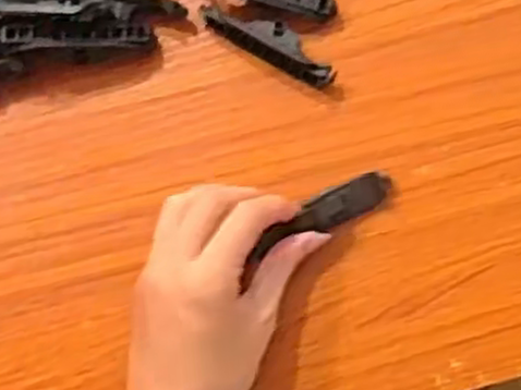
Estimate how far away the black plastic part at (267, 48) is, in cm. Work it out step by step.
Opposite edges: (202, 7), (334, 80)
Physical span ≈ 8.2 cm
Apparent span = √((334 − 202)² + (80 − 7)²) = 151 px
Focal length ≈ 790 px
Distance from the camera = focal length × physical span ÷ apparent span = 790 × 8.2 ÷ 151 = 42.9 cm
